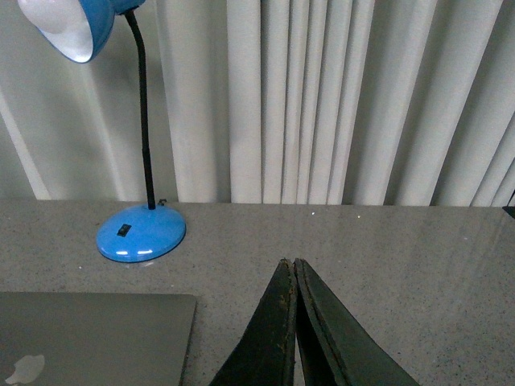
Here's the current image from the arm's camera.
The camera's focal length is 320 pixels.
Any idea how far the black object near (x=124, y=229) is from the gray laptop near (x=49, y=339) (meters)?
Estimated: 0.174 metres.

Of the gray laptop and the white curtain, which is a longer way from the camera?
It would be the white curtain.

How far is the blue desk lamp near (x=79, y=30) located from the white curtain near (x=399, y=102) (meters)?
My estimate is 0.450 metres.

